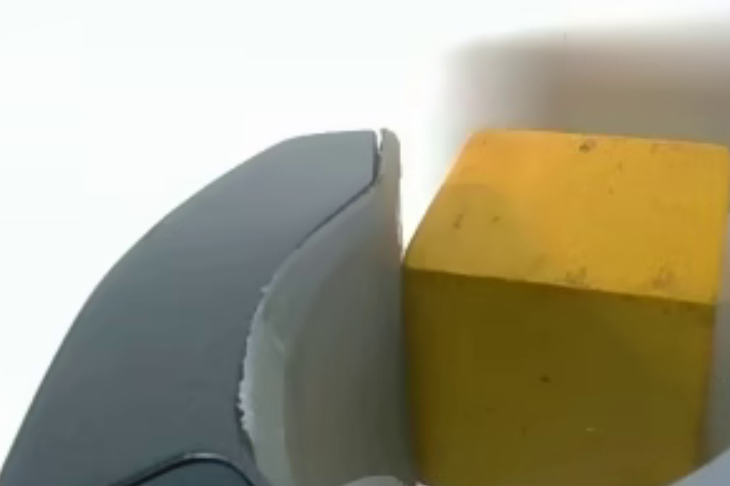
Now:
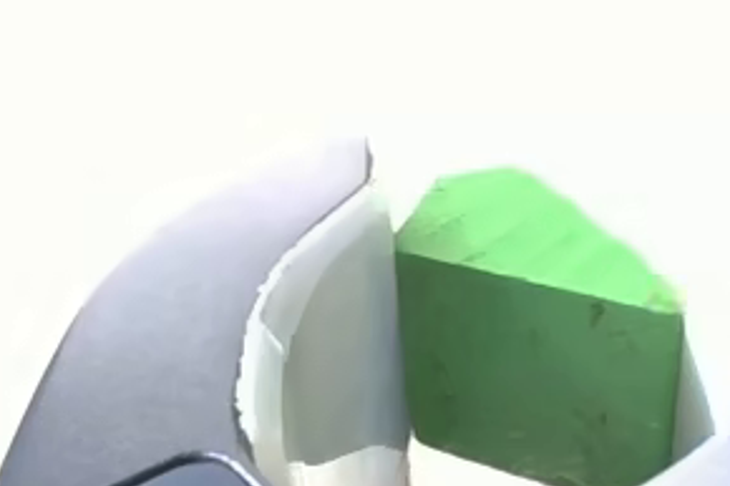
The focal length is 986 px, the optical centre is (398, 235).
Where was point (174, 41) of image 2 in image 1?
out of view
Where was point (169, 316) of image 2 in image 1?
moved
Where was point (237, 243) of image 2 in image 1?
moved
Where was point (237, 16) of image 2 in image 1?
out of view
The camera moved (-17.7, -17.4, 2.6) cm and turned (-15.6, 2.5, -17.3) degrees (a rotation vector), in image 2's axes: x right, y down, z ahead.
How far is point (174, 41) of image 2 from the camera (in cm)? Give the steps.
Same point in image 1: out of view, so can't triangulate
Depth ~ 18.2 cm
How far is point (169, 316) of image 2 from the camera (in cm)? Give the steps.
Same point in image 1: it moved, so can't triangulate
Depth ~ 8.6 cm
